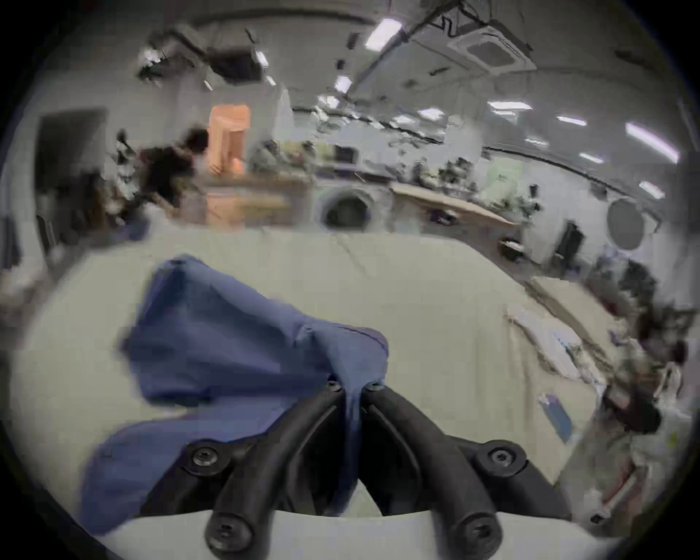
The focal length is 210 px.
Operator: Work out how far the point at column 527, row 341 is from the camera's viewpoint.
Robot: 47.9 cm.
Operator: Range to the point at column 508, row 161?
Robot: 349.6 cm.
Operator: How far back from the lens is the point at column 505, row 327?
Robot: 52.7 cm.
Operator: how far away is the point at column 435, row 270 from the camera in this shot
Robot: 76.2 cm.
